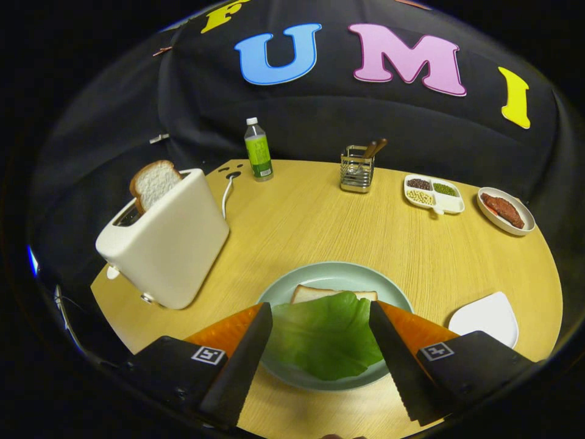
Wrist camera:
- camera to the green plate near column 329, row 271 distance pls
- I'd estimate 276 mm.
- Point column 452, row 149 or the white toaster near column 167, row 241: which one is farther away from the camera?
- Looks like point column 452, row 149.
- Distance from the bread near column 308, row 294 to the green plate near column 329, row 271?
- About 54 mm.
- In terms of depth, which comes first from the camera: the bread near column 308, row 294 or point column 236, row 228?
- The nearer one is the bread near column 308, row 294.
- Judging from the image, how far is point column 414, row 302 from the white toaster near column 167, row 241?
- Close to 369 mm.
- Give me the range from the camera to point column 414, row 302.
- Roughly 231 mm.
